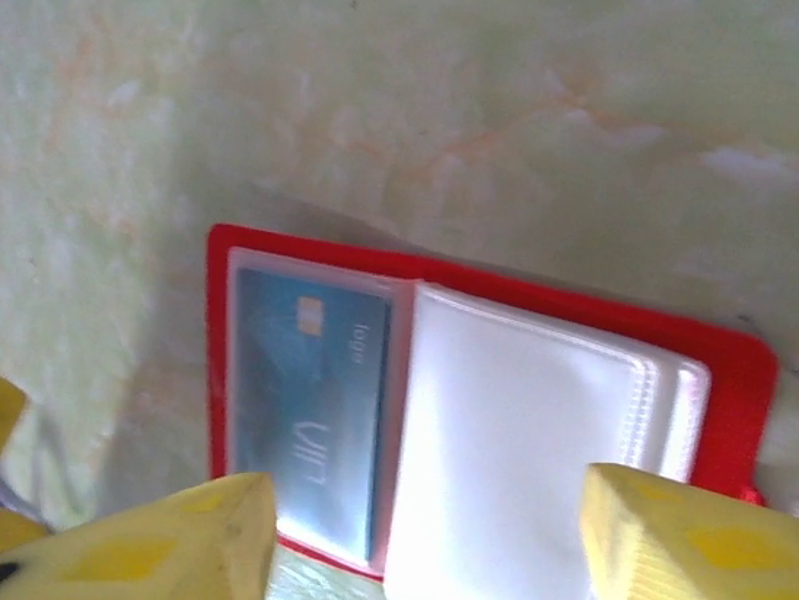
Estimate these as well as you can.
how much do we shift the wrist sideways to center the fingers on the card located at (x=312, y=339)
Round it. 3 cm to the left.
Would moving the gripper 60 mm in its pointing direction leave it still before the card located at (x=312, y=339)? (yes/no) Yes.
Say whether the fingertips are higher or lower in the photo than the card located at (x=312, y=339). Lower.
